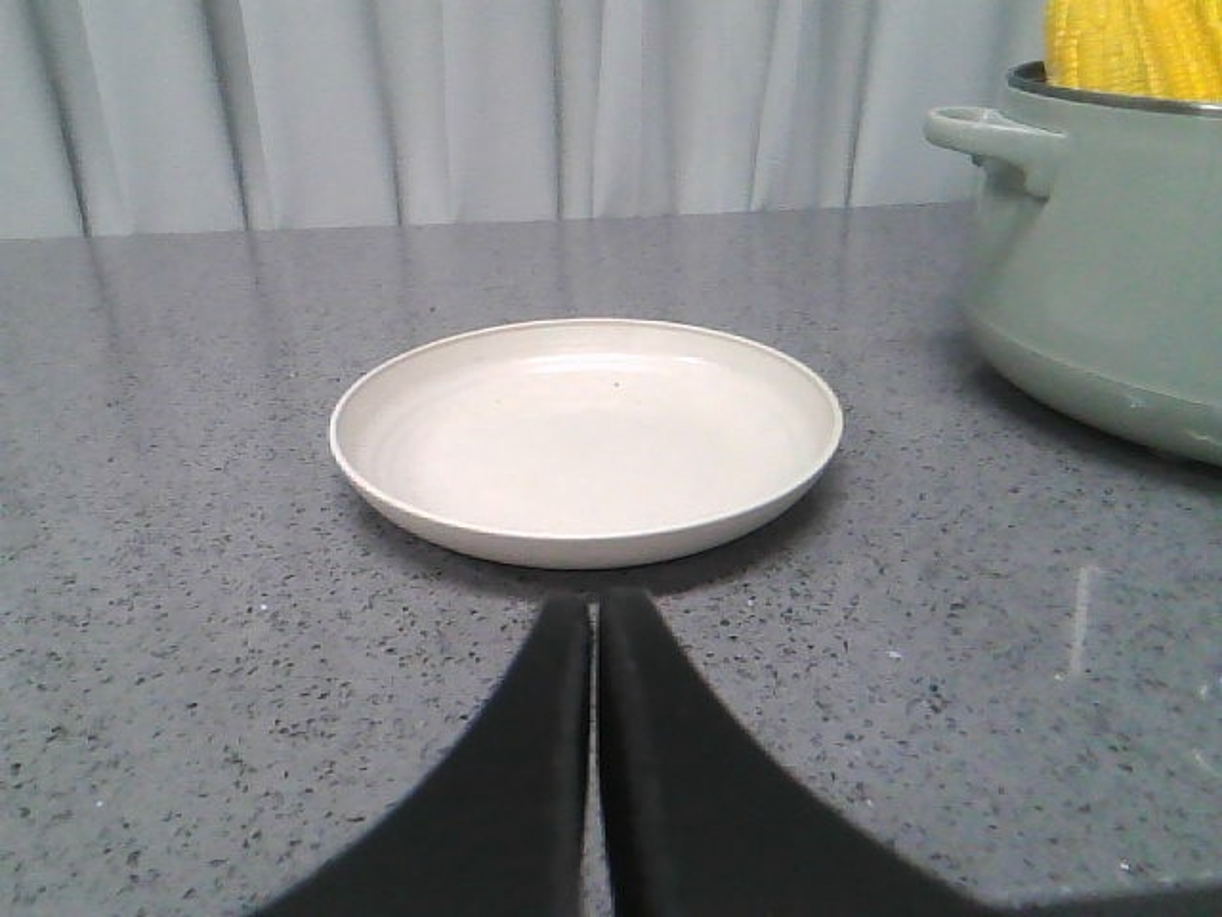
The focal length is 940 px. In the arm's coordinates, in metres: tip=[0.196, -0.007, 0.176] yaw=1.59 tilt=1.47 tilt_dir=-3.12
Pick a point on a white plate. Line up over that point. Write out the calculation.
White plate: pixel (583, 444)
Spot straight below the gripper: below the picture
Gap right in the picture ≈ -0.001 m
Gap up in the picture ≈ 0.245 m
Picture right, in the arm's axes = (cos(yaw), sin(yaw)) = (cos(1.59), sin(1.59)) = (-0.019, 1.000)
Picture up, in the arm's axes = (-sin(yaw), cos(yaw)) = (-1.000, -0.019)
Move = gap right * picture right + gap up * picture up = -0.001 * (-0.019, 1.000) + 0.245 * (-1.000, -0.019) = (-0.245, -0.006) m
New position = tip + move = (0.196, -0.007) + (-0.245, -0.006) = (-0.049, -0.013) m
Length of the move = sqrt((-0.245)^2 + (-0.006)^2) = 0.245 m
Lined up already (within 0.02 m)? 0.245 >= 0.02, so no
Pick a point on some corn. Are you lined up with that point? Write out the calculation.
Corn: pixel (1104, 46)
Spot straight below the gripper: below the picture
Gap right in the picture ≈ 0.221 m
Gap up in the picture ≈ 0.325 m
Picture right, in the arm's axes = (cos(yaw), sin(yaw)) = (cos(1.59), sin(1.59)) = (-0.019, 1.000)
Picture up, in the arm's axes = (-sin(yaw), cos(yaw)) = (-1.000, -0.019)
Move = gap right * picture right + gap up * picture up = 0.221 * (-0.019, 1.000) + 0.325 * (-1.000, -0.019) = (-0.329, 0.215) m
New position = tip + move = (0.196, -0.007) + (-0.329, 0.215) = (-0.133, 0.208) m
Length of the move = sqrt((-0.329)^2 + 0.215^2) = 0.393 m
Lined up (within 0.02 m)? 0.393 >= 0.02, so no
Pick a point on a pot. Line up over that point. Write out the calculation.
Pot: pixel (1093, 304)
Spot straight below the gripper: below the picture
Gap right in the picture ≈ 0.190 m
Gap up in the picture ≈ 0.236 m
Picture right, in the arm's axes = (cos(yaw), sin(yaw)) = (cos(1.59), sin(1.59)) = (-0.019, 1.000)
Picture up, in the arm's axes = (-sin(yaw), cos(yaw)) = (-1.000, -0.019)
Move = gap right * picture right + gap up * picture up = 0.190 * (-0.019, 1.000) + 0.236 * (-1.000, -0.019) = (-0.240, 0.186) m
New position = tip + move = (0.196, -0.007) + (-0.240, 0.186) = (-0.044, 0.179) m
Length of the move = sqrt((-0.240)^2 + 0.186^2) = 0.304 m
Lined up already (within 0.02 m)? 0.304 >= 0.02, so no
